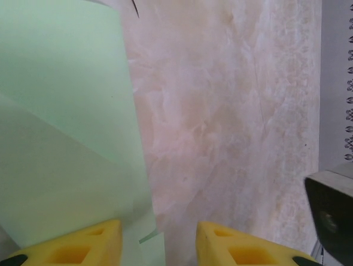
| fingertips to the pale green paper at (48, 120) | 5.9 centimeters |
